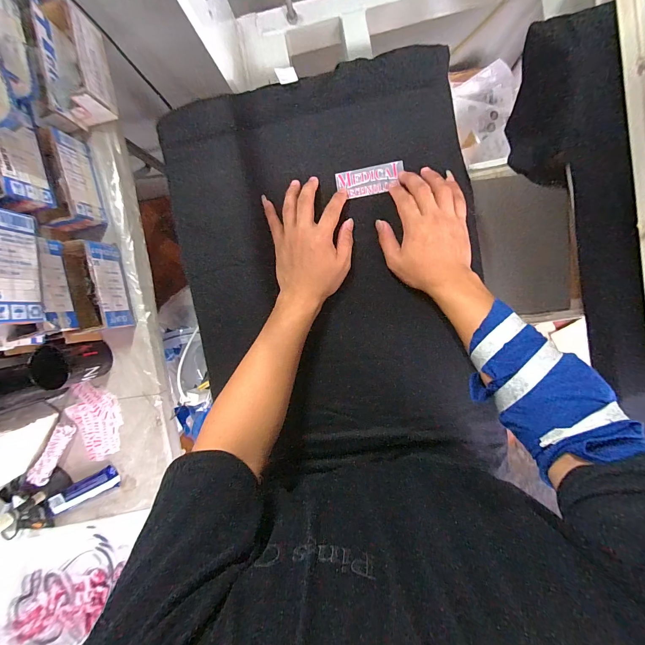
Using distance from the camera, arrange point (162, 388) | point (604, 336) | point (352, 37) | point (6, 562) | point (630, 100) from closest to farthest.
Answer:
point (630, 100) < point (604, 336) < point (352, 37) < point (162, 388) < point (6, 562)

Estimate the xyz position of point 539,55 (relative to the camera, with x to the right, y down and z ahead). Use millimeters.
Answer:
(302, -370, 438)

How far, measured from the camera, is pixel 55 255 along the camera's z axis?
0.519 meters

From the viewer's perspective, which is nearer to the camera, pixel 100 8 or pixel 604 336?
pixel 604 336

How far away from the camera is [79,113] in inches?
21.90

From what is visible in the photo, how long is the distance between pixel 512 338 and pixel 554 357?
0.133 ft

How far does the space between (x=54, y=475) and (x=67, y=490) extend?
0.041 metres

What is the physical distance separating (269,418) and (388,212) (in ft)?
1.002

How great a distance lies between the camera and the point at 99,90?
541mm

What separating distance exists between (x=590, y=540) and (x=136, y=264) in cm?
77.0

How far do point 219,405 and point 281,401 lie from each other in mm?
71

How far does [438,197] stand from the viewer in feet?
1.273

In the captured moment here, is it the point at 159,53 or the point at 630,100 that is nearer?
the point at 630,100

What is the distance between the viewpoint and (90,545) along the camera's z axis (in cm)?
68.3

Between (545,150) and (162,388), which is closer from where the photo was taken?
(545,150)

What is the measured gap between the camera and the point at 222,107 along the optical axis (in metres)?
0.434

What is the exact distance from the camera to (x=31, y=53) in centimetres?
51.7

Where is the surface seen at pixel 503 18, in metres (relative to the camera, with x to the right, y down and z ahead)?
(0.462, -0.774, 0.804)

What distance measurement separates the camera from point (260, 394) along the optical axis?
0.364m

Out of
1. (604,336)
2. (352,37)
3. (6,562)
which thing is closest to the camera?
(604,336)

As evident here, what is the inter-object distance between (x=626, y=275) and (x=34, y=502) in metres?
1.087

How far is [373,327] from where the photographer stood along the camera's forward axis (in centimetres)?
46.3

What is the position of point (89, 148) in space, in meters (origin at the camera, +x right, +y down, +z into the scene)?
(-0.440, -0.329, 0.597)
